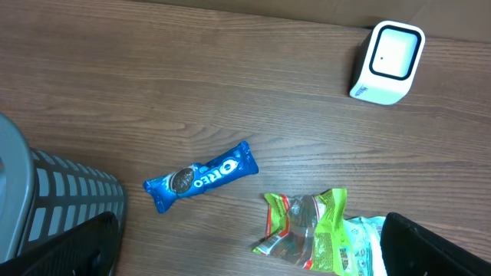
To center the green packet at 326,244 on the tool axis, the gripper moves 131 mm right and 260 mm down.
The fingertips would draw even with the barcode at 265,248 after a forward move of 208 mm.
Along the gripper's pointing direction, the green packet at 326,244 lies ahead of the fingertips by 217 mm.
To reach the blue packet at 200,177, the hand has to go left.
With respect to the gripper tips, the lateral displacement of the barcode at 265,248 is 31 mm right.
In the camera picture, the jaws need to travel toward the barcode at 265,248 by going down.
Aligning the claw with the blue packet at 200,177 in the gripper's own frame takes 77 mm left and 174 mm down.
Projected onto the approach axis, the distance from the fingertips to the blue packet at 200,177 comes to 283 mm.
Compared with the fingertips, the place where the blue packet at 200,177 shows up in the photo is higher.
